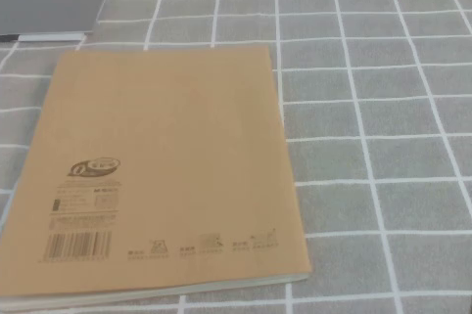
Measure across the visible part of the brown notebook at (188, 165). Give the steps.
Actual span ≈ 15.4 cm
Opposite edges: (18, 184), (288, 154)
Span in the image = √((288 - 18)² + (184 - 154)²) = 272 px
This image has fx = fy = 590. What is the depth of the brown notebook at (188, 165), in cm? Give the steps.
Depth = focal length · actual span / span in the image = 590 · 15.4 / 272 = 33.4 cm
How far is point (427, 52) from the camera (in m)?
0.44
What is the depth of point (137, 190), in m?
0.33
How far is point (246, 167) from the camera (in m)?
0.34
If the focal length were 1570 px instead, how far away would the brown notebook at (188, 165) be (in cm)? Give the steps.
Depth = focal length · actual span / span in the image = 1570 · 15.4 / 272 = 88.9 cm
